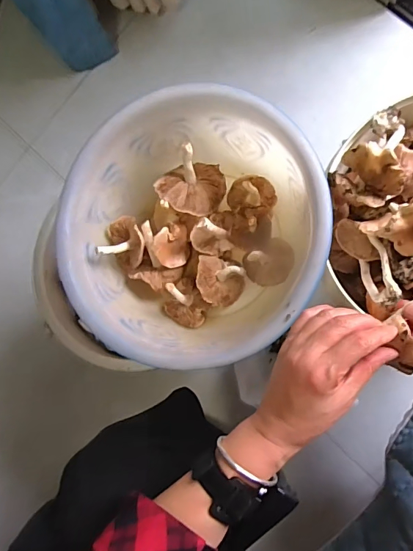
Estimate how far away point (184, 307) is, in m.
0.54
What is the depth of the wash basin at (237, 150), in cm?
53.4
